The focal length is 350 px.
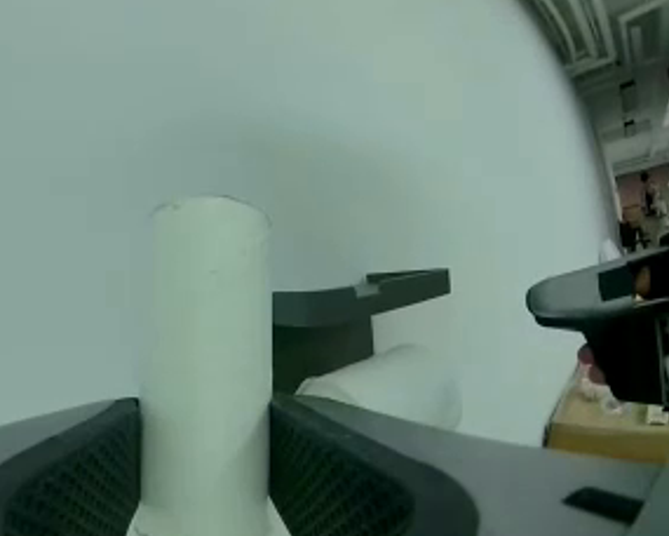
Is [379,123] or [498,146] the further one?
[498,146]

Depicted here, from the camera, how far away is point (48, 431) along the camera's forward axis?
2.24 inches

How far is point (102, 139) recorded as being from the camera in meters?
0.200

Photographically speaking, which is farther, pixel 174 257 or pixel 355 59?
pixel 355 59

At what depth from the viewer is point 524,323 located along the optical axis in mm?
806

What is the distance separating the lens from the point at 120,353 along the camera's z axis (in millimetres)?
208

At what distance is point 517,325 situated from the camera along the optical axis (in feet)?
2.512

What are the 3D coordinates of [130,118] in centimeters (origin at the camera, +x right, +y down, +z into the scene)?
(-14.5, -11.2, 21.6)

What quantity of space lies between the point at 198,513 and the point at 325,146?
0.342 metres

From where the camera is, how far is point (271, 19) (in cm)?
33.1

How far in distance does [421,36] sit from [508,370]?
0.641m

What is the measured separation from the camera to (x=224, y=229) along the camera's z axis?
0.092 meters

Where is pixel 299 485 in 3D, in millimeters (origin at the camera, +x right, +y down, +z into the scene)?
(-6, 57, 88)

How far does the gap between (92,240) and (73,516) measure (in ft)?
0.627

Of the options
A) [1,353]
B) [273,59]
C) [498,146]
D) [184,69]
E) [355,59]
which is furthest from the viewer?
[498,146]

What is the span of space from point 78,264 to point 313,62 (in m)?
0.331

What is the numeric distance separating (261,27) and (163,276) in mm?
345

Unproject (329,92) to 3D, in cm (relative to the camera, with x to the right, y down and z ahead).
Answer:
(0.4, -19.6, 38.2)

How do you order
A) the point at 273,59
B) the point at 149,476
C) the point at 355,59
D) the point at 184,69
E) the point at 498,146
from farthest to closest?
the point at 498,146 → the point at 355,59 → the point at 273,59 → the point at 184,69 → the point at 149,476

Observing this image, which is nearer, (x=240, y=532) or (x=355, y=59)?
(x=240, y=532)

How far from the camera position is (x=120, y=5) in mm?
211

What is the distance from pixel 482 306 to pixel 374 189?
32.4cm

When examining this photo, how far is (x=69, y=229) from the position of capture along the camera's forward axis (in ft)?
0.602
